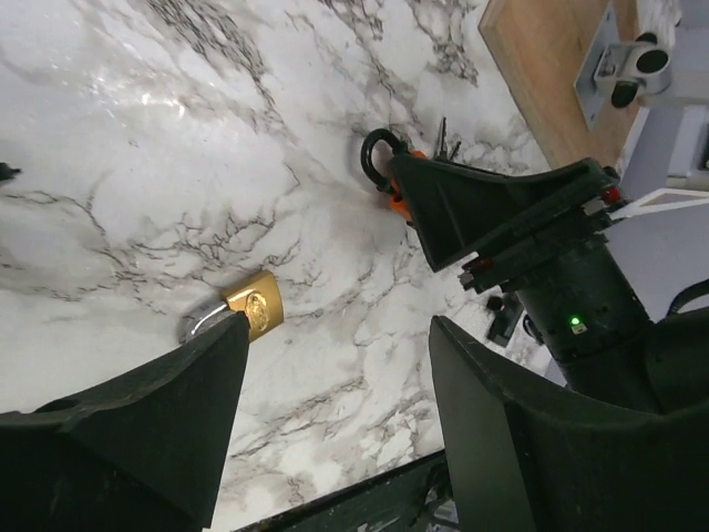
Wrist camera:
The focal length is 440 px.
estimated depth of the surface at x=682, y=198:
203 mm
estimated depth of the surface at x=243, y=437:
288 mm
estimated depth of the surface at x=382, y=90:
278 mm
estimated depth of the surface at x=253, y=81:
213 mm
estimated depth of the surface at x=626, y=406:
222 mm
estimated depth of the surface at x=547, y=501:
65 mm
